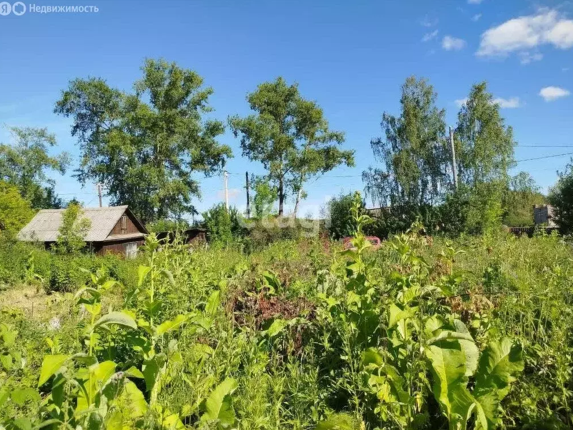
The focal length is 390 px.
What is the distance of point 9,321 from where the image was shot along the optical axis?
3.85 metres

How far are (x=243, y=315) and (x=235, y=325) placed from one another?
0.16 m

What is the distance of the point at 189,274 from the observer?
3.93m

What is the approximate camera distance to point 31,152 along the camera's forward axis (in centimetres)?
3846

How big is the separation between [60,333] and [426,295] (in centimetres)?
299

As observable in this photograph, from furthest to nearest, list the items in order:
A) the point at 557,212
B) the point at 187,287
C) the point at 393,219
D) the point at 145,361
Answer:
the point at 393,219 → the point at 557,212 → the point at 187,287 → the point at 145,361

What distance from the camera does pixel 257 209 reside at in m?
23.7

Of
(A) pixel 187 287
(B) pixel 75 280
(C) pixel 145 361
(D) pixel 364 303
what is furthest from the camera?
(B) pixel 75 280

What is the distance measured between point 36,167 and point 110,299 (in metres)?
38.7

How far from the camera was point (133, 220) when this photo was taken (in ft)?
94.8

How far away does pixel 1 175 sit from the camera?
124 feet

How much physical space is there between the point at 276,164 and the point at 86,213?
1427cm

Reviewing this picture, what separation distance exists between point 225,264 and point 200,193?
27040 mm

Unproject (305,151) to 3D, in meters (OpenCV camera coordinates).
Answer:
(1.55, -5.08, 31.07)

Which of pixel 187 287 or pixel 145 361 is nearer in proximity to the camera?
pixel 145 361

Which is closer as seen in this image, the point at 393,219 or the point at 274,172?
the point at 393,219

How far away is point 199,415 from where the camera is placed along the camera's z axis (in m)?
2.08

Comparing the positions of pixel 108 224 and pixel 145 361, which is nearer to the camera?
pixel 145 361

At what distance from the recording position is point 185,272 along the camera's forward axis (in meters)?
3.63

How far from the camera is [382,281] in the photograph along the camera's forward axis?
2.91 meters

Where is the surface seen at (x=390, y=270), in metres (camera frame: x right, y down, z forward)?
(0.88, 0.47, 3.30)

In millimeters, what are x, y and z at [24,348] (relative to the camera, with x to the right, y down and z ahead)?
(-2021, 1026, 2984)

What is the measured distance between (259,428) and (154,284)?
1586mm
